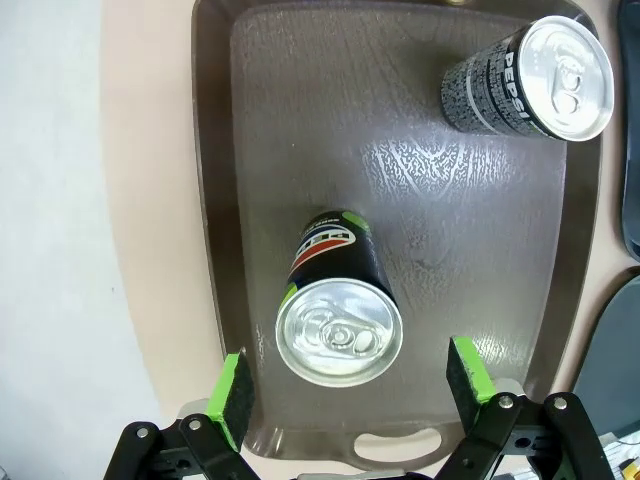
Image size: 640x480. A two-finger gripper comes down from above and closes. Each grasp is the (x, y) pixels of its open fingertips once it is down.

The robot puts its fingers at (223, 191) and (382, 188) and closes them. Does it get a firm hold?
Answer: No

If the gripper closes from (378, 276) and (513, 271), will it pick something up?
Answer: No

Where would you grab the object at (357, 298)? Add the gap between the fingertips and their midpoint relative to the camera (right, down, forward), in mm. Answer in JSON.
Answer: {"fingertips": [[261, 303], [415, 299]], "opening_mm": 73, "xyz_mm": [9, 27, 169]}

